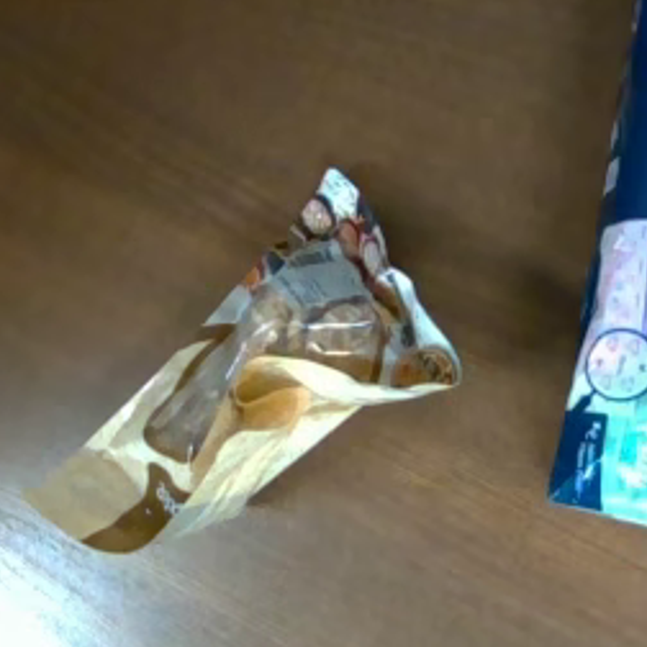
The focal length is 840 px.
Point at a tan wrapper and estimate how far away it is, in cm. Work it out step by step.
Location: (319, 345)
Opposite edges: (140, 546), (398, 271)
Span in the image = sqrt((398 - 140)^2 + (546 - 271)^2) = 377 px
Physical span ≈ 16.9 cm
Distance = focal length * physical span / span in the image = 840 * 16.9 / 377 = 37.7 cm
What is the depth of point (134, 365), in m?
0.452
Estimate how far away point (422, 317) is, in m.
0.352
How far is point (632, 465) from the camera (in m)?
0.309
